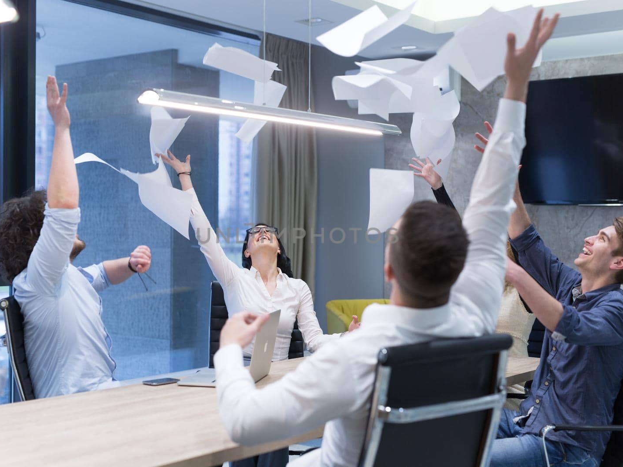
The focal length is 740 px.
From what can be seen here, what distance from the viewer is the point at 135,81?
4828 mm

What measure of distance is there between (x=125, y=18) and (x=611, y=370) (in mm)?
3620

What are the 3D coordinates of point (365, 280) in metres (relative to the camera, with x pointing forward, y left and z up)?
(6.37, -0.46, -0.41)

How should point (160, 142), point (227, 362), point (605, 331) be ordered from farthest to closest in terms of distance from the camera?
point (160, 142) > point (605, 331) > point (227, 362)

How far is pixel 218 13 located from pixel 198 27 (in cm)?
44

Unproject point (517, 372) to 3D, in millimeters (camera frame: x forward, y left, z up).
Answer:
(3140, -874, -589)

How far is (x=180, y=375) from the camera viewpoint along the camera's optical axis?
2972 millimetres

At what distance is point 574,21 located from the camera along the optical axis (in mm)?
4657

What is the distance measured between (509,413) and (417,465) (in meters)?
1.31

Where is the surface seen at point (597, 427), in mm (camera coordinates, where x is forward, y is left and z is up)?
(2407, -928, -630)

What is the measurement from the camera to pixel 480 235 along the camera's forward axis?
170 cm

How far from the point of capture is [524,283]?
2.30m

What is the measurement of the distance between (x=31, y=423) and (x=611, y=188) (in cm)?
421

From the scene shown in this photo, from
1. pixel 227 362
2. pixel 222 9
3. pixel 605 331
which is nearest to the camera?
pixel 227 362

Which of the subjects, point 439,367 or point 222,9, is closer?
point 439,367

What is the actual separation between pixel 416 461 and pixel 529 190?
162 inches

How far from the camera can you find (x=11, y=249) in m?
2.62

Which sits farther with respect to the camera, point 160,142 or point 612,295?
point 160,142

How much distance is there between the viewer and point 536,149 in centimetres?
533

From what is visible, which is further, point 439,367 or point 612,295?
point 612,295

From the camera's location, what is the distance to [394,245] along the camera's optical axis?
1535mm

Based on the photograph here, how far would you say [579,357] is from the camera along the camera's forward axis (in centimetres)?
257

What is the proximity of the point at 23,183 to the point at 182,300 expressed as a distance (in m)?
1.49
